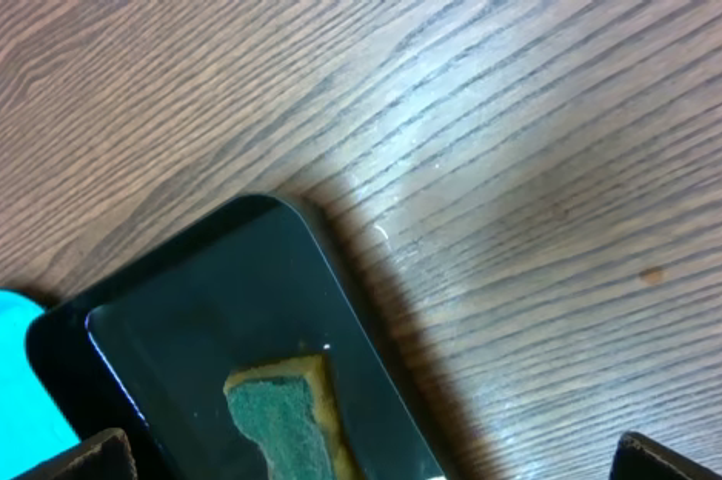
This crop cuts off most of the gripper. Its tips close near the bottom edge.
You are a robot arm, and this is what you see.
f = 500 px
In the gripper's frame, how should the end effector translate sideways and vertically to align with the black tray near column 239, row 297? Move 7 cm to the left and 5 cm down.
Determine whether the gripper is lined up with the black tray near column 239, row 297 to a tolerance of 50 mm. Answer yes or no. No.
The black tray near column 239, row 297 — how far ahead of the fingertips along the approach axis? About 17 cm, forward only.
